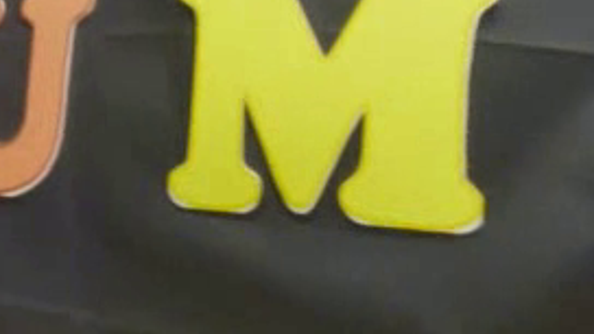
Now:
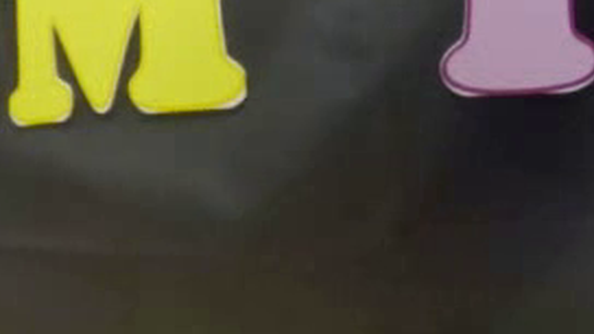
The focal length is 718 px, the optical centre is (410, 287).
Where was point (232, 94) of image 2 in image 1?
[466, 221]
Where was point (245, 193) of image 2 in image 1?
[461, 320]
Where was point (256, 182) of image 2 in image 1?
[476, 311]
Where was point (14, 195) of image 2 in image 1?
[160, 278]
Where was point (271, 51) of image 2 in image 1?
[512, 181]
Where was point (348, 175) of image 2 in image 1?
[556, 307]
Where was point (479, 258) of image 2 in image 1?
out of view
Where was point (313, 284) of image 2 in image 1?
out of view
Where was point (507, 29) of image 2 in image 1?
out of view
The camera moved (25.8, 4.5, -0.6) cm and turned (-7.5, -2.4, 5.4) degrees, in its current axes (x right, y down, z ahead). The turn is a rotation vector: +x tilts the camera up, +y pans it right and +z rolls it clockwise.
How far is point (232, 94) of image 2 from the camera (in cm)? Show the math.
In image 1: (466, 221)
Lens distortion: too large to triangulate
Depth: about 75.0 cm
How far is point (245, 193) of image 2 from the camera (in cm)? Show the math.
In image 1: (461, 320)
Lens distortion: too large to triangulate
Depth: about 78.9 cm
